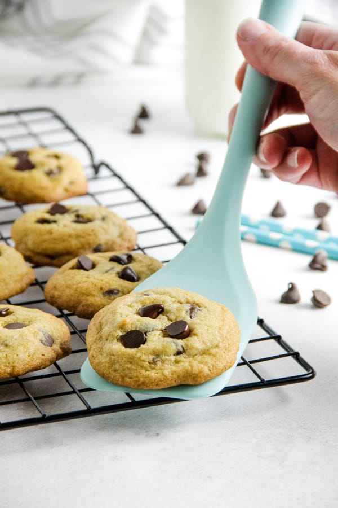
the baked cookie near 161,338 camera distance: 54 cm.
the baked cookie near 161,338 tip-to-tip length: 7 cm.
